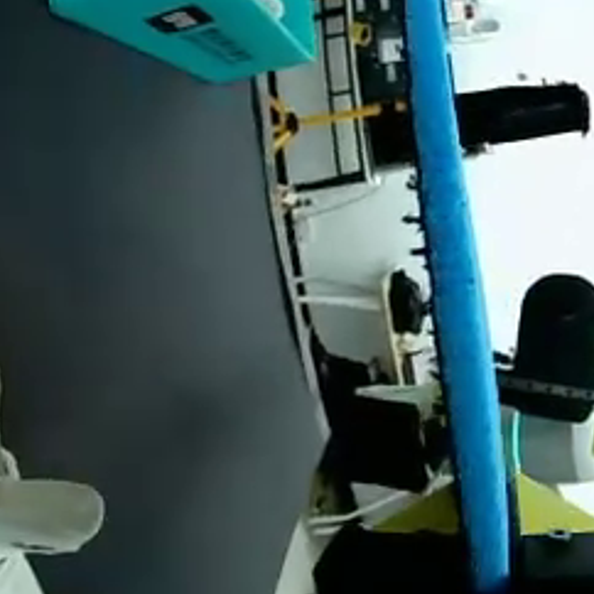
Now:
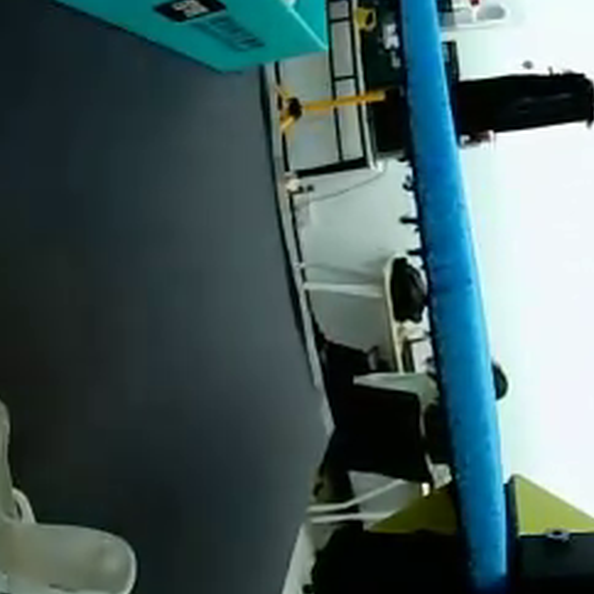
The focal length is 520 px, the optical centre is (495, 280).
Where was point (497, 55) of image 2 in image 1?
[491, 68]
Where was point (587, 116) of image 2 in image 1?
[582, 126]
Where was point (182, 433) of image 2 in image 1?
[174, 428]
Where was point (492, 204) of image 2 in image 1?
[489, 215]
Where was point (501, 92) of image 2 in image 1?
[496, 103]
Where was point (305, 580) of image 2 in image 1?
[308, 590]
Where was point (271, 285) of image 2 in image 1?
[264, 290]
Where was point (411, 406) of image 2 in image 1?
[411, 416]
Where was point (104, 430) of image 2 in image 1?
[96, 420]
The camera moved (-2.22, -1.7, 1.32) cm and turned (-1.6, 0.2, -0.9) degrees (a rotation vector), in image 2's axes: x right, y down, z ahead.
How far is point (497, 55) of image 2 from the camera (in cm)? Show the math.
In image 1: (491, 68)
Lens distortion: too large to triangulate
Estimated depth ≈ 305.2 cm
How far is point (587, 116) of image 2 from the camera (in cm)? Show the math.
In image 1: (582, 126)
Lens distortion: too large to triangulate
Estimated depth ≈ 232.3 cm
